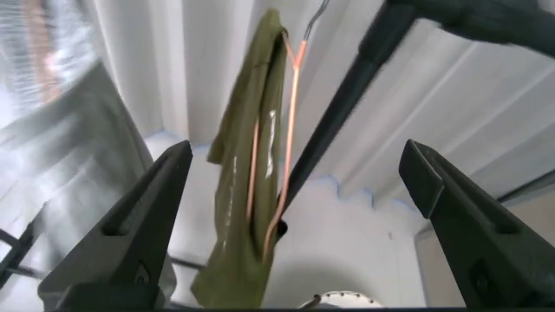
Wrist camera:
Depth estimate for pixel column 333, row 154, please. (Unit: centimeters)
131 cm
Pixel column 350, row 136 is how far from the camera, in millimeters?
1185 mm
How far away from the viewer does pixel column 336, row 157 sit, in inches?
52 in
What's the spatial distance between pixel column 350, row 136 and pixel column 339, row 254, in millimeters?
536 mm
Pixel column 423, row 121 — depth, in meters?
1.03 m
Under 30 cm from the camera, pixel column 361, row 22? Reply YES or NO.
NO
